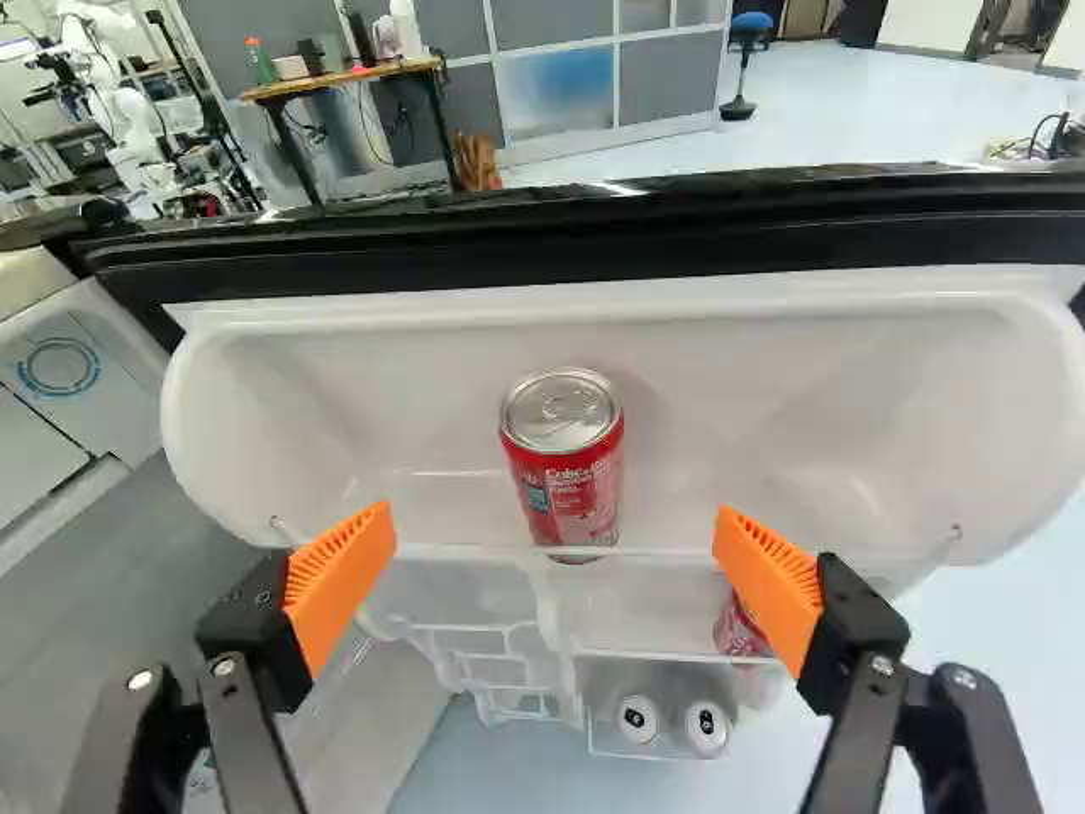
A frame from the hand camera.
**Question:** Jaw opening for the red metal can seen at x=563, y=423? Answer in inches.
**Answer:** 1.9

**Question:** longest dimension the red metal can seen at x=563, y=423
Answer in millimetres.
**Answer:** 90

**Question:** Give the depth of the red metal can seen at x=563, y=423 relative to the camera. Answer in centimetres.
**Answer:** 17.3

